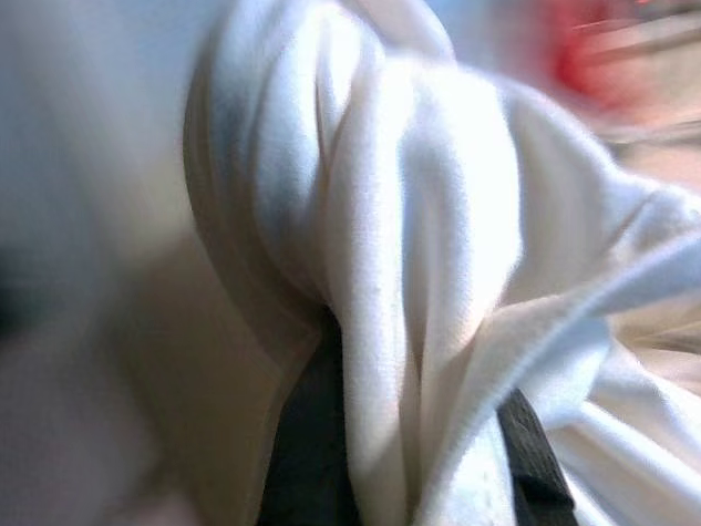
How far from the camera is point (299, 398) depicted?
0.063m

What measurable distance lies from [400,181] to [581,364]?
1.70 inches

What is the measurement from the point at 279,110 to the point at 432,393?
0.056 m

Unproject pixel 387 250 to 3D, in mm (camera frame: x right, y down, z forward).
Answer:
(5, -2, 64)

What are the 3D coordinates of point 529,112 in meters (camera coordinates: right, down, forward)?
(0.033, -0.027, 0.081)

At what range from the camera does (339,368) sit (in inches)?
2.63

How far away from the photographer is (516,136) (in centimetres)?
8.0

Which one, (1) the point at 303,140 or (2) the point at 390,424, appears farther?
(1) the point at 303,140

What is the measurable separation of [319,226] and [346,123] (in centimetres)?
1.8

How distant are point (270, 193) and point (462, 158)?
3.3 centimetres

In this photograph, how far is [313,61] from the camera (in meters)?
0.086

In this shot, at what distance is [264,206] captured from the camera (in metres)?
0.081

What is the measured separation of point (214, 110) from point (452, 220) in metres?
0.054

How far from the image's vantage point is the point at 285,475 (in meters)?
0.056

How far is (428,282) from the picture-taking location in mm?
67

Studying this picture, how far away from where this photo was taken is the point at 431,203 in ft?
0.225

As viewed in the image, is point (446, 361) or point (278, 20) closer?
point (446, 361)

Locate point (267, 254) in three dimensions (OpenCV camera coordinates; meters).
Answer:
(-0.017, -0.002, 0.090)

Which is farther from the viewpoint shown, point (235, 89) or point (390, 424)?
point (235, 89)

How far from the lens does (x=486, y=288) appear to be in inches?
2.67

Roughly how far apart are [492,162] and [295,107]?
0.037m
